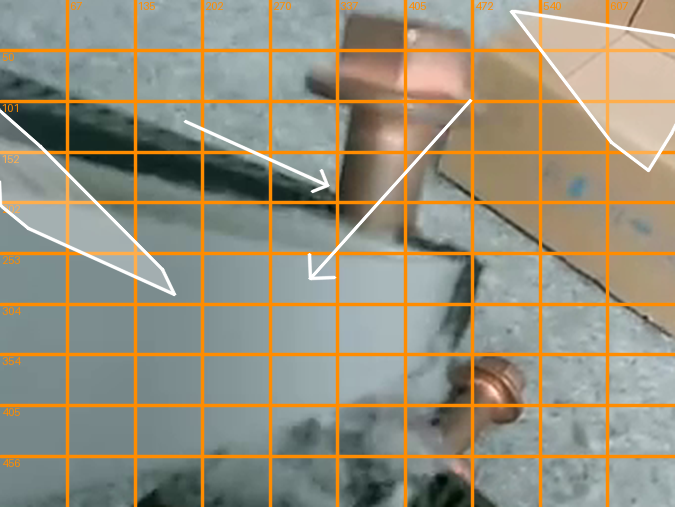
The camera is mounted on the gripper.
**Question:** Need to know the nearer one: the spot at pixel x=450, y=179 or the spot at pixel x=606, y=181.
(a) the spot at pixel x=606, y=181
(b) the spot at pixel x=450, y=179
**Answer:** a

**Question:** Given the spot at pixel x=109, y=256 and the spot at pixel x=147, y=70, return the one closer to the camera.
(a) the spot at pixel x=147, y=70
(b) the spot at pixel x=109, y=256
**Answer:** b

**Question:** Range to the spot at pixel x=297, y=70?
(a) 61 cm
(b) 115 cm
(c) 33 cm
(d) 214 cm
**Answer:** c

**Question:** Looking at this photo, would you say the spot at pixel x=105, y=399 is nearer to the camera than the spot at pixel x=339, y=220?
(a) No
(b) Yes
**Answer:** b

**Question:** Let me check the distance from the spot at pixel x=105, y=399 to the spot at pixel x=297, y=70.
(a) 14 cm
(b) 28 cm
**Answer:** b

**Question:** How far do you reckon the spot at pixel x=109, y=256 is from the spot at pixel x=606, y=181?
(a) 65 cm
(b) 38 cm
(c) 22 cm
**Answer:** c

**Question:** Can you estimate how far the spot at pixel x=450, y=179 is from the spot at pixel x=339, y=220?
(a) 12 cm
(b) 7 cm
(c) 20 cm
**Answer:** c

